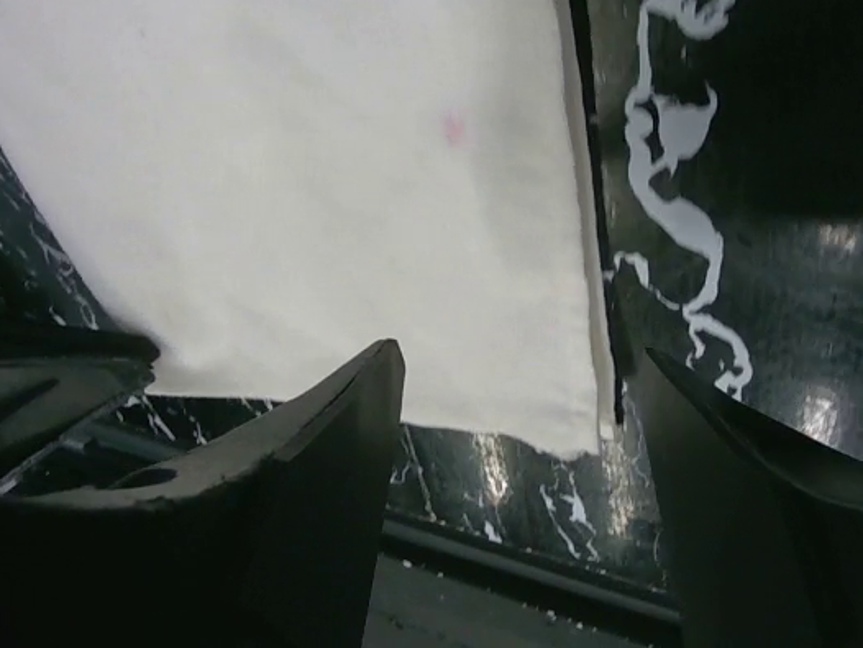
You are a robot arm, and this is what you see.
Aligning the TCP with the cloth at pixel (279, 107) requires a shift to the left.
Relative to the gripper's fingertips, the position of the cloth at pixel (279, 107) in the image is higher.
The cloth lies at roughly 21.4cm from the camera.
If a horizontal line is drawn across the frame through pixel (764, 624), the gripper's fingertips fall above it.
